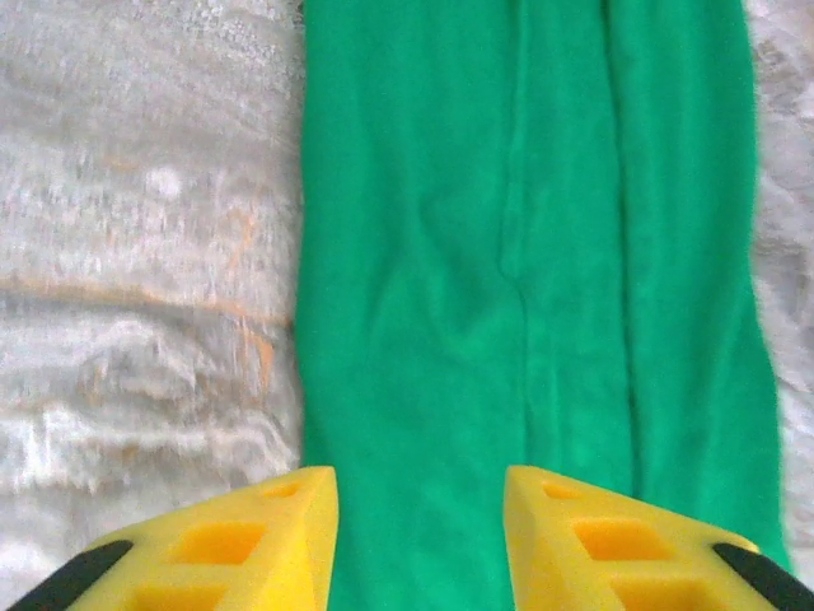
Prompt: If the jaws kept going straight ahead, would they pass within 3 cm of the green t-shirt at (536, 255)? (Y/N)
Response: N

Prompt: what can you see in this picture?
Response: a piece of green folded fabric, a wrinkled whitish sheet under it, and two yellow gripper fingers with dark parts.

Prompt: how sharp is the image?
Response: a bit soft and grainy

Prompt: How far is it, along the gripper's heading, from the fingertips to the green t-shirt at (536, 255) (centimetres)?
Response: approx. 13.7 cm

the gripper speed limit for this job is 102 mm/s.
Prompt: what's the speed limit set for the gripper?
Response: 102 mm/s

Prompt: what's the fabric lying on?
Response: it's lying on a wrinkled, shiny, whitish-grey sheet with some orange-brown marks.

